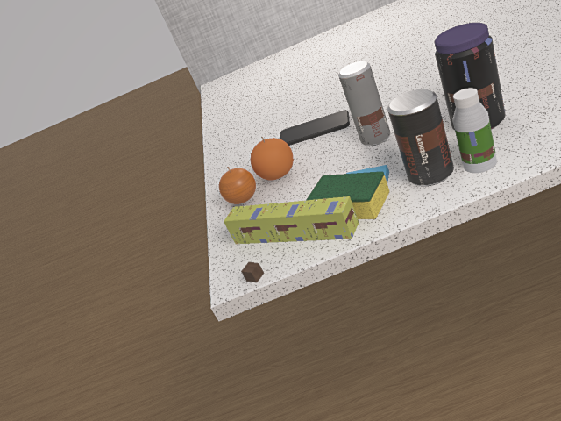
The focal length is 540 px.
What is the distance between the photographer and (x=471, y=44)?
753 millimetres

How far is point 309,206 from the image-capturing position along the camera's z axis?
74.9 cm

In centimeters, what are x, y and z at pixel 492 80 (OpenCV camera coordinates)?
(30.6, -18.8, 78.4)

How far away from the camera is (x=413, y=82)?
1.07 meters

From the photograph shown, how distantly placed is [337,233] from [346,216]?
30 mm

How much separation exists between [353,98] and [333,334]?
3.114 feet

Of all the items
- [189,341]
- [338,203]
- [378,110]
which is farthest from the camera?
[189,341]

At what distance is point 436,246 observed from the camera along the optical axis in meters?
1.79

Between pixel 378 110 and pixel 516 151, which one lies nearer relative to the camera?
pixel 516 151

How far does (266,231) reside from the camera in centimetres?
78.5

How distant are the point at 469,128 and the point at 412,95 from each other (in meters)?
0.09

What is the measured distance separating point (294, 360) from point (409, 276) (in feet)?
1.48

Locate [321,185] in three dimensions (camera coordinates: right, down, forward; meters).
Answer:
(0.060, -0.037, 0.804)

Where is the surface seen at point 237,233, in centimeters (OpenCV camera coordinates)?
(-6.4, 3.5, 81.2)

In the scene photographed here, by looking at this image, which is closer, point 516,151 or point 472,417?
point 516,151

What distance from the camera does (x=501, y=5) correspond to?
4.051 ft

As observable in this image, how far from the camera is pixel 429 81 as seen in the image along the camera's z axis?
3.442ft

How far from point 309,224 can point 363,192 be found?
8.6 cm

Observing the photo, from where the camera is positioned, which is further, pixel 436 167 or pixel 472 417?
pixel 472 417

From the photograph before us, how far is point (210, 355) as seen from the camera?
177.0 cm

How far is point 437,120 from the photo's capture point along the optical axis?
0.72 metres

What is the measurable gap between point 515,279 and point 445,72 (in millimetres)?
964

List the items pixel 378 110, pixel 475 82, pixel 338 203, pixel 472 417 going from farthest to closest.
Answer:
pixel 472 417 → pixel 378 110 → pixel 475 82 → pixel 338 203
